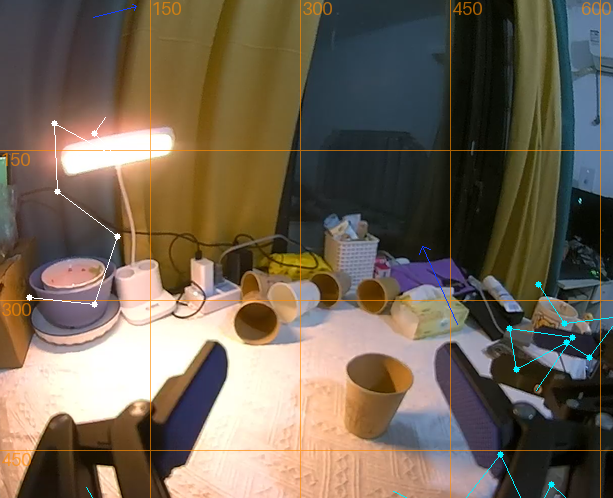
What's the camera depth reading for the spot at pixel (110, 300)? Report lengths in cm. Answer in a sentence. From the lens, the spot at pixel (110, 300) is about 46 centimetres away.
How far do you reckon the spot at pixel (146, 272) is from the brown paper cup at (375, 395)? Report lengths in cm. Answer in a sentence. The segment joining the spot at pixel (146, 272) and the brown paper cup at (375, 395) has a length of 43 centimetres.
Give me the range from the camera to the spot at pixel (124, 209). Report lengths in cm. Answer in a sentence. The spot at pixel (124, 209) appears at a camera distance of 46 centimetres.
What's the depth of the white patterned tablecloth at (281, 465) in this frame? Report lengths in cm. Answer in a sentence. The white patterned tablecloth at (281, 465) is at a depth of 26 centimetres.
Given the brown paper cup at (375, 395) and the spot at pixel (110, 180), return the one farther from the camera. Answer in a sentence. As for the brown paper cup at (375, 395) and the spot at pixel (110, 180), the farther away is the spot at pixel (110, 180).
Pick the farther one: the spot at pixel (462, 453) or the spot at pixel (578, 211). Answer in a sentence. Seen from the camera, of the spot at pixel (462, 453) and the spot at pixel (578, 211) the further one is the spot at pixel (578, 211).
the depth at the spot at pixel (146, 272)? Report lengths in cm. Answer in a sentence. The camera sees the spot at pixel (146, 272) at a depth of 50 centimetres.
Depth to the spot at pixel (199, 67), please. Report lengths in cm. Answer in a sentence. Looking through the camera, the spot at pixel (199, 67) is about 46 centimetres away.
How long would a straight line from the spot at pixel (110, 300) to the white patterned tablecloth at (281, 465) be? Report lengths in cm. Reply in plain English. Straight-line distance, the spot at pixel (110, 300) to the white patterned tablecloth at (281, 465): 40 centimetres.
